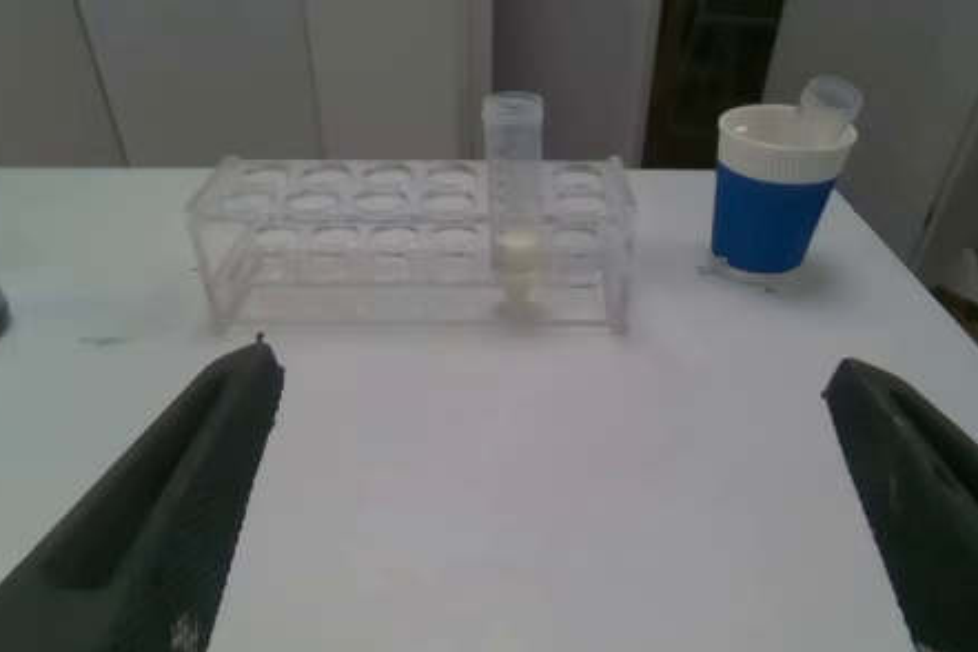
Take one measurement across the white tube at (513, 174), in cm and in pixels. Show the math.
Actual size ≈ 12.0 cm
Endpoints: (513, 92), (513, 316)
Apparent size = 316 − 92 = 224 px
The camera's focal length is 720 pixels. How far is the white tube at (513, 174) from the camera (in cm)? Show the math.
Distance = focal length × actual size / apparent size = 720 × 12.0 / 224 = 38.6 cm
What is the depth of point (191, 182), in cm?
57.7
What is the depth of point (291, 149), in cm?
137.6
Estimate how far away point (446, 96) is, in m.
1.068
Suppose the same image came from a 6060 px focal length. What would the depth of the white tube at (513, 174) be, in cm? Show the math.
Distance = focal length × actual size / apparent size = 6060 × 12.0 / 224 = 324.6 cm
